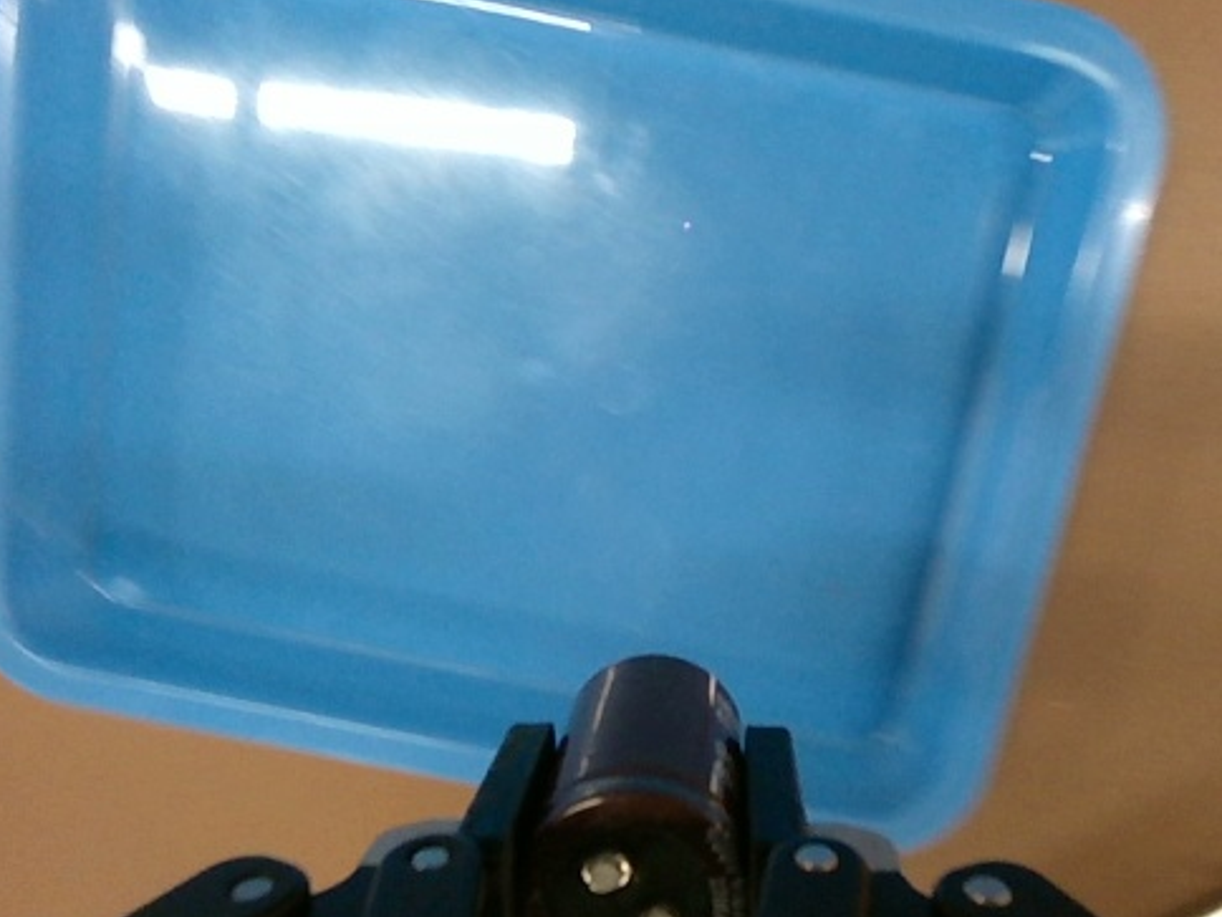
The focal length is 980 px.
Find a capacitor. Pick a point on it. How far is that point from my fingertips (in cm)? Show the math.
Where the fingertips would meet: pixel (646, 818), depth ~ 16.4 cm
Capacitor: pixel (640, 824), depth ~ 12.3 cm
Ahead = object depth - fingertip depth = 12.3 - 16.4 = -4.1 cm
Right of the fingertips ~ 0.2 cm
Down from the fingertips ~ -1.5 cm
Distance = sqrt(ahead**2 + right**2 + down**2) = sqrt((-4.1)**2 + 0.2**2 + (-1.5)**2) = 4.4 cm
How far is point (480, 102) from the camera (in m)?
0.30
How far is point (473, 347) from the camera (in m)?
0.31
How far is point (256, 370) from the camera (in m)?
0.32
